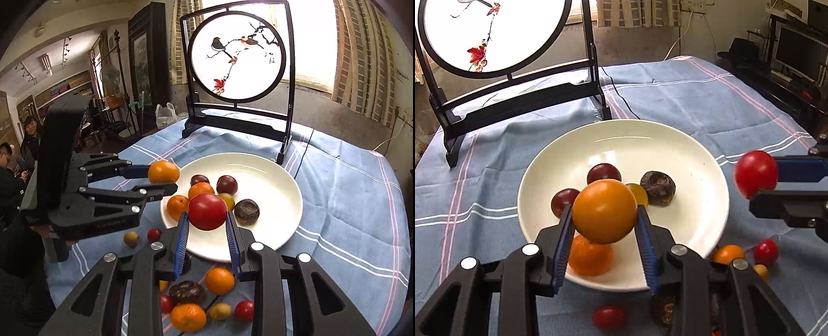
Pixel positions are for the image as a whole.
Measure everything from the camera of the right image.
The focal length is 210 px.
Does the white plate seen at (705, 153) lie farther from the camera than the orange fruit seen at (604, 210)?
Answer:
Yes
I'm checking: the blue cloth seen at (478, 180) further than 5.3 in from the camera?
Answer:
Yes
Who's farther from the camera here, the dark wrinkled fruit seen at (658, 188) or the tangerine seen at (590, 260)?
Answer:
The dark wrinkled fruit is further.
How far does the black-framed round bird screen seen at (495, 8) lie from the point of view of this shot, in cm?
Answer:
The depth is 23.2 cm.
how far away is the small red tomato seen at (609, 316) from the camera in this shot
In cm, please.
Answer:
It's roughly 14.5 cm from the lens.
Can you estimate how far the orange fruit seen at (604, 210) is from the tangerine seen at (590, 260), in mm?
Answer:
roughly 94 mm
